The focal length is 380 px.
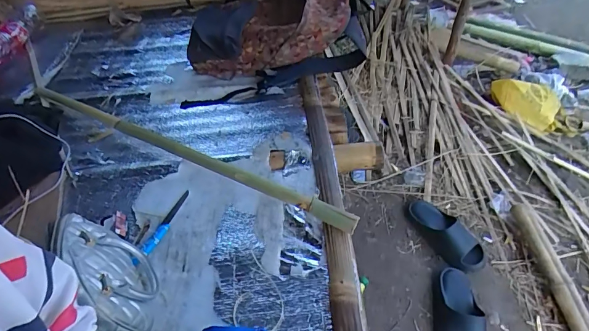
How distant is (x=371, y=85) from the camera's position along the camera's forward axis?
1.686 meters

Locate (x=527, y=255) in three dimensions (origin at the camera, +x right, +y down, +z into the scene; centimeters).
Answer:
(73.6, 28.3, 121.6)

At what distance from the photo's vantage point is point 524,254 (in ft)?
3.992

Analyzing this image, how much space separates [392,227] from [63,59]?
44.85 inches

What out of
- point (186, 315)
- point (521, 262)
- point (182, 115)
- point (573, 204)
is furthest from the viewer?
point (573, 204)

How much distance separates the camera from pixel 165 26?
1202mm

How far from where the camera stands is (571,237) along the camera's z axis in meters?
1.282

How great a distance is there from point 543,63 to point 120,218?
2374 mm

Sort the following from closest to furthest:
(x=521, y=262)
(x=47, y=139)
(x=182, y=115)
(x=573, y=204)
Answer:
1. (x=47, y=139)
2. (x=182, y=115)
3. (x=521, y=262)
4. (x=573, y=204)

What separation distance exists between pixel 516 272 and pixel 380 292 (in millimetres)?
435

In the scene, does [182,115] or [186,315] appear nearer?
[186,315]

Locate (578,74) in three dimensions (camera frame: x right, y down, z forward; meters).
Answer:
(1.522, -0.487, 2.038)

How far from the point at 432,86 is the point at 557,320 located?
1.021 meters

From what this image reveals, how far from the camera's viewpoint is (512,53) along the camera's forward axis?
2.086m

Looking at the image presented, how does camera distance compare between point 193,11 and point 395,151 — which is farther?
point 395,151

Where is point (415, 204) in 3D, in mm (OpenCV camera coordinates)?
(420, 135, 1332)

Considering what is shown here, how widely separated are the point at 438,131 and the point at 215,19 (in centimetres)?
96.8

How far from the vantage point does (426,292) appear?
1.104m

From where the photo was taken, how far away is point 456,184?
4.654ft

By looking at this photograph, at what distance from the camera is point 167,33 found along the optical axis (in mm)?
1190

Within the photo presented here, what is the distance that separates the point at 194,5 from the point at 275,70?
19.35 inches

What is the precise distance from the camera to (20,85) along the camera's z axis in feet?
3.414

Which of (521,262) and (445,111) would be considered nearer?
(521,262)
